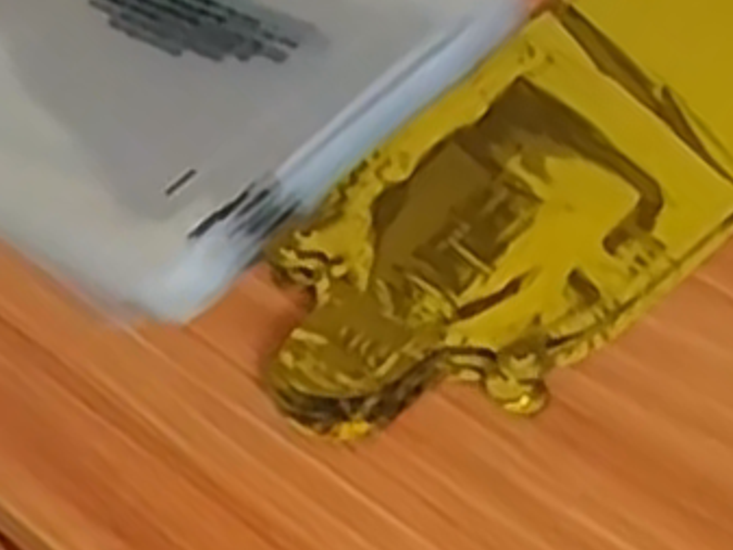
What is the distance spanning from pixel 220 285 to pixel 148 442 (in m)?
0.06

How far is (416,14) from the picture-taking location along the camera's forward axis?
1.893 ft

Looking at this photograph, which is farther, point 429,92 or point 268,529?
point 429,92

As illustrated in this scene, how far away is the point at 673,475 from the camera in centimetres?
42.4

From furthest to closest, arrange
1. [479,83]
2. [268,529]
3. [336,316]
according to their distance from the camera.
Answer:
[479,83]
[336,316]
[268,529]

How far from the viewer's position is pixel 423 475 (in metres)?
0.43

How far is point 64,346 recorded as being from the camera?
1.576 feet

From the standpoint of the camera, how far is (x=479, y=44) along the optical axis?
1.854 feet

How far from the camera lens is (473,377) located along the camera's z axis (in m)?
0.45

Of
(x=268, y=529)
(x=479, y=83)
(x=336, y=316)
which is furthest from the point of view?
(x=479, y=83)

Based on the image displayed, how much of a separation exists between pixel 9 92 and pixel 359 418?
0.740ft

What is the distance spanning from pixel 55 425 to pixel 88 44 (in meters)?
0.19

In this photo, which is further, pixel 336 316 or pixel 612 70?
pixel 612 70

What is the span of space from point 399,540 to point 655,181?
6.74 inches

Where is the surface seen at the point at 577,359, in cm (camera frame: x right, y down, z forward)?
(6.5, 2.6, 45.5)

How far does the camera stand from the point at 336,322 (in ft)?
1.54

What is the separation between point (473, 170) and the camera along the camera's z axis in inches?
20.23

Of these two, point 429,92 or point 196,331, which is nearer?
point 196,331

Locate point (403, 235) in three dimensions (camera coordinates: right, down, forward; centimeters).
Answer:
(1.2, -1.3, 49.2)

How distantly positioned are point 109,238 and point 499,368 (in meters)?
0.14

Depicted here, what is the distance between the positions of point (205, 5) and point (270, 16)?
27 mm

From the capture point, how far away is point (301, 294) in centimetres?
48.6

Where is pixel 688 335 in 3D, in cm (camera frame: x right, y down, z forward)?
(10.0, 1.9, 45.8)
